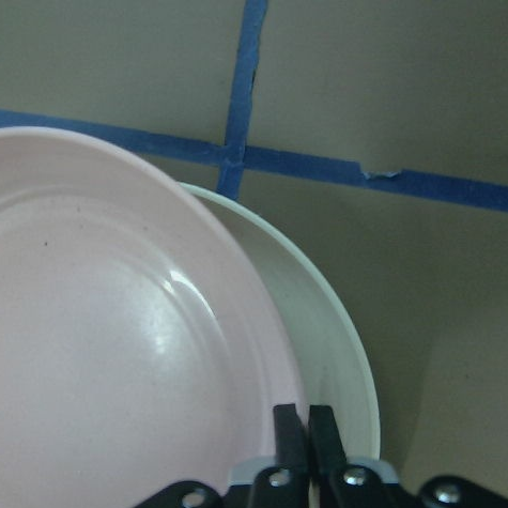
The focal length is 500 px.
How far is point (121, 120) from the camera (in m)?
0.226
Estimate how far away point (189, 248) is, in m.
0.167
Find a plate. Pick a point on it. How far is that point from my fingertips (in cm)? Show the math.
Where the fingertips would meet: pixel (302, 436), depth ≈ 16.0 cm
Plate: pixel (336, 371), depth ≈ 20.6 cm
Forward = object depth − fingertip depth = 20.6 − 16.0 = 4.6 cm
Right of the fingertips ≈ 1.8 cm
Down from the fingertips ≈ -1.1 cm
Straight-line distance = √(forward² + right² + down²) = √(4.6² + 1.8² + (-1.1)²) = 5.1 cm
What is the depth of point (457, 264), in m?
0.197
